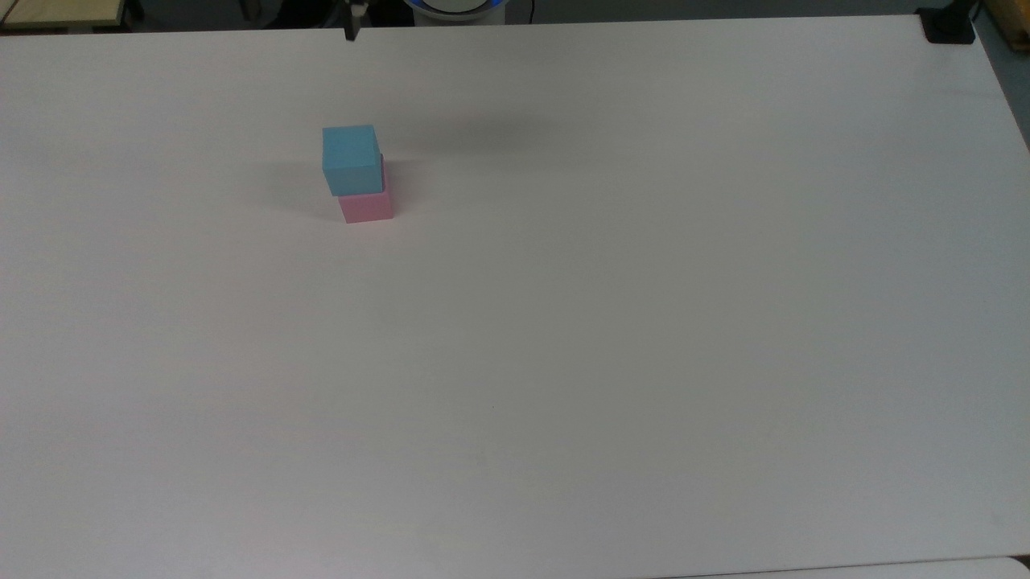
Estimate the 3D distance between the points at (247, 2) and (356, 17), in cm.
9.7
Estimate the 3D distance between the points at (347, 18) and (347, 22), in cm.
0.4
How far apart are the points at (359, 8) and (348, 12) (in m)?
0.01
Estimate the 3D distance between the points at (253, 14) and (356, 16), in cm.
9.9
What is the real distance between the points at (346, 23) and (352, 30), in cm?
1.1
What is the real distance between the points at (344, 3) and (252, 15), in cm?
9.5
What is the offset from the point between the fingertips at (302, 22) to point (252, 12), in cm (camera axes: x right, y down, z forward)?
-4.2, -0.7, -0.4
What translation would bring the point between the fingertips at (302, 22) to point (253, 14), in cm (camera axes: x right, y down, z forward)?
-4.3, -0.7, -0.1
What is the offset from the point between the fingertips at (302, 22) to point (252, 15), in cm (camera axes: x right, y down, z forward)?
-4.3, -0.5, -0.3
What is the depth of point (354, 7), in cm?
59.6
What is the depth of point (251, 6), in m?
0.62
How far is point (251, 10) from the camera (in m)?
0.62
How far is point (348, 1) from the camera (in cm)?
58.6
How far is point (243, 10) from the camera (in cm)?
61.5
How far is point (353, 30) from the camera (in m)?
0.62
